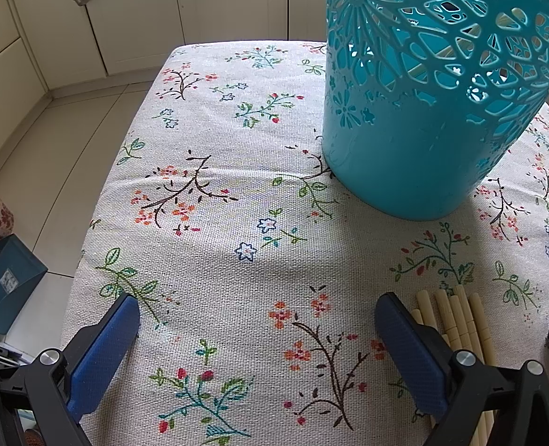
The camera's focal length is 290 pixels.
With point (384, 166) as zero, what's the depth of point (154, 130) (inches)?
2.0 inches

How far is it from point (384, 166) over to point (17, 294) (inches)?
31.4 inches

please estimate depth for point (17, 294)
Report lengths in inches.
19.2 inches

